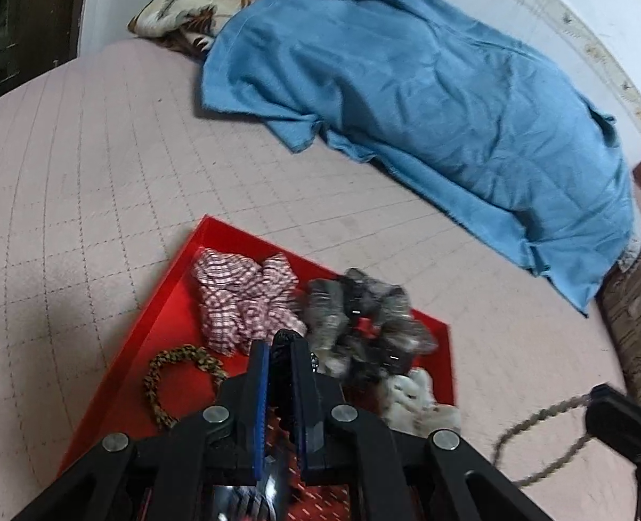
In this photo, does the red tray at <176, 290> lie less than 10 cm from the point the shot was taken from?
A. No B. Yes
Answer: A.
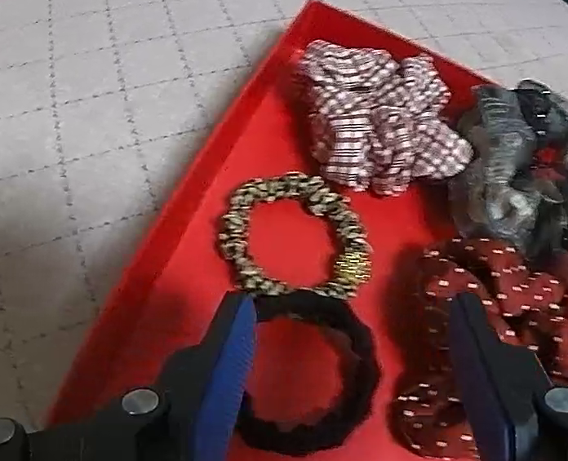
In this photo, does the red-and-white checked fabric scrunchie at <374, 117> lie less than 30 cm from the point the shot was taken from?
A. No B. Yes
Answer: B.
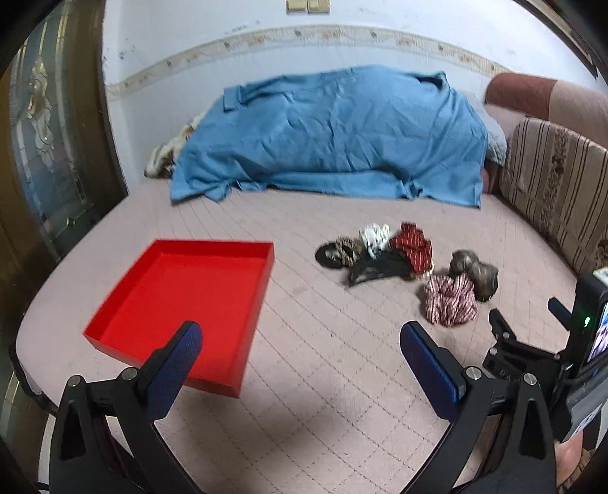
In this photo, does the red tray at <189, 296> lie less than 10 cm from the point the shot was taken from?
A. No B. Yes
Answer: A.
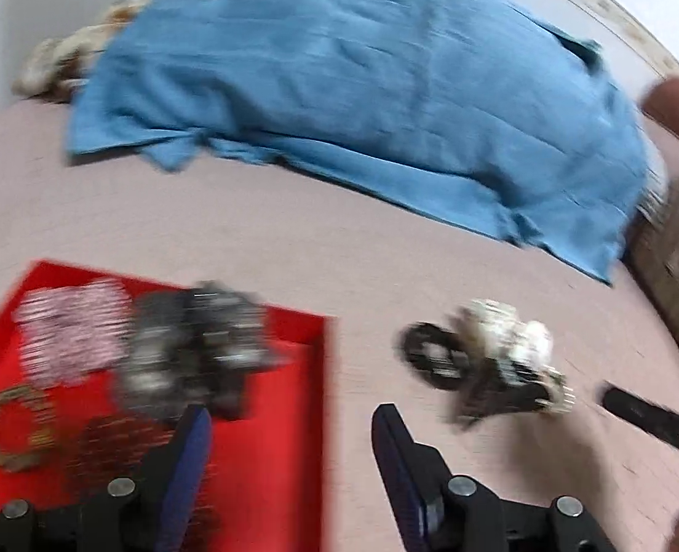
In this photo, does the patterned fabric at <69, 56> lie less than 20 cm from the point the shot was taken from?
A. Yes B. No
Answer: B.
